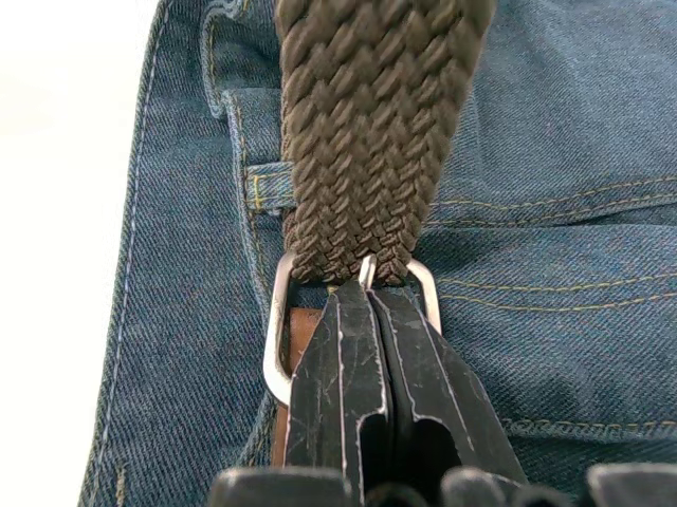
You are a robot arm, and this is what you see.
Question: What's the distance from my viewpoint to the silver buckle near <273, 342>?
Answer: 9.5 cm.

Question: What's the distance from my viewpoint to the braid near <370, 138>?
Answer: 7.1 cm.

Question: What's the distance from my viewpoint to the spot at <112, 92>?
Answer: 15.1 cm.

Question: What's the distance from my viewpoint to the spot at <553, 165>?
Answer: 13.7 cm.

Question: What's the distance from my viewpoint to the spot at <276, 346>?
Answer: 9.5 cm.

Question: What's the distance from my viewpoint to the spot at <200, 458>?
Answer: 9.3 cm.

